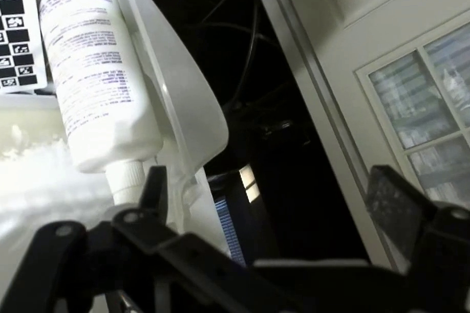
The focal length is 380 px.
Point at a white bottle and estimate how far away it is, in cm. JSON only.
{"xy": [108, 119], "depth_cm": 30.9}
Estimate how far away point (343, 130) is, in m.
1.456
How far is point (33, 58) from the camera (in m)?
0.408
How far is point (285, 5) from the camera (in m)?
1.613
